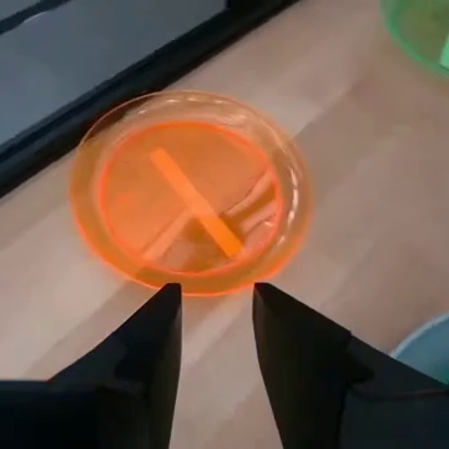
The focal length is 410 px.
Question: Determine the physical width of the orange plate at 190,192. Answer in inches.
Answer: 6.3 in.

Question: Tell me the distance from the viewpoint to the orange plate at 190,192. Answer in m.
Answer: 0.272 m.

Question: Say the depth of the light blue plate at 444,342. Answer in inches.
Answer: 9.0 in.

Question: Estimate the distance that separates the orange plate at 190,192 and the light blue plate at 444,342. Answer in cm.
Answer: 17.5 cm.

